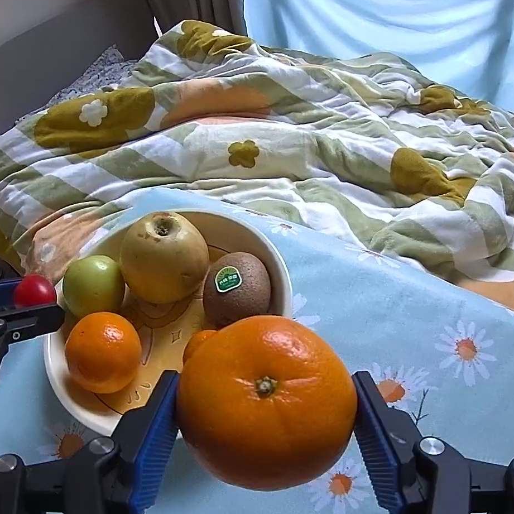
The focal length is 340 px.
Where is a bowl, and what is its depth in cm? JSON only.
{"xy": [165, 328], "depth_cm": 26.3}
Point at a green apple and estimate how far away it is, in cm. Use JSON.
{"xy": [94, 285], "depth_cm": 23.8}
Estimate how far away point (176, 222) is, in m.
0.251
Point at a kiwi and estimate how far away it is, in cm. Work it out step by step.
Position in the image: (236, 285)
Endpoints: (203, 297), (268, 276)
Size in the image = sqrt((268 - 203)^2 + (297 - 276)^2) = 68 px
Real size ≈ 4.9 cm
Distance from the camera = focal length * real size / size in the image = 340 * 4.9 / 68 = 24.5 cm
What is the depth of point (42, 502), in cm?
6.0
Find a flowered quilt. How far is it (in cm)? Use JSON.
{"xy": [369, 154], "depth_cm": 60.9}
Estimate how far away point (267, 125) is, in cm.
67.6
